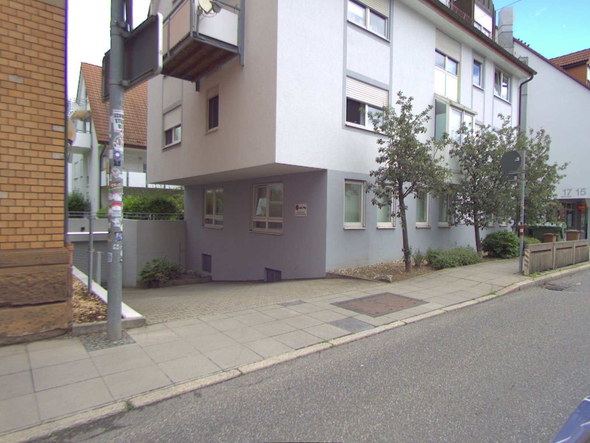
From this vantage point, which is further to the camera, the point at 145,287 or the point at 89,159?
the point at 89,159

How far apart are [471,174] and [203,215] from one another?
11.1m

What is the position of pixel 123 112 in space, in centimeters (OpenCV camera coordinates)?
(-204, -124, 437)

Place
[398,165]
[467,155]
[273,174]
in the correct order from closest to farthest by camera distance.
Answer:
1. [398,165]
2. [273,174]
3. [467,155]

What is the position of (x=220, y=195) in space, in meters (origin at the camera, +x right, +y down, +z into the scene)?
(-3.21, -1.09, 15.88)

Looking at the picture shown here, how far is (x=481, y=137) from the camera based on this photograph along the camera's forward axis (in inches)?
510

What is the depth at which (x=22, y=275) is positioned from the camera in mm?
4133

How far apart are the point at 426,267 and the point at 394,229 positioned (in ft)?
5.52

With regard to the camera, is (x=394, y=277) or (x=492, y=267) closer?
(x=394, y=277)

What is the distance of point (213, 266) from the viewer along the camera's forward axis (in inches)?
604

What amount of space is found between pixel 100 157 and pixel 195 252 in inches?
524

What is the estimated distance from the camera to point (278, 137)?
8882mm

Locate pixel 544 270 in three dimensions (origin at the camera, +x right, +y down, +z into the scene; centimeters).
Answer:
(680, 129, 987)

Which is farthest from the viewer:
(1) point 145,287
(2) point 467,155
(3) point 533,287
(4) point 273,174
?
(1) point 145,287

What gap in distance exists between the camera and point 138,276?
1628 centimetres

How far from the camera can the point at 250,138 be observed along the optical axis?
9.73 m

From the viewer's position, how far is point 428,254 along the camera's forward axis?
10951mm

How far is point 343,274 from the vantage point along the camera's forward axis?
9.53 meters

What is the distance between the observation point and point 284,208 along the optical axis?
1148 cm

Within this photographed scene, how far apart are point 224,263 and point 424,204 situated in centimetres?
804

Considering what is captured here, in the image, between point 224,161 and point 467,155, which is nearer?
point 224,161

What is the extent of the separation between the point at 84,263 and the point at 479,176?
17547 millimetres

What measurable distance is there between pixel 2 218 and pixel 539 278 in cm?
1063
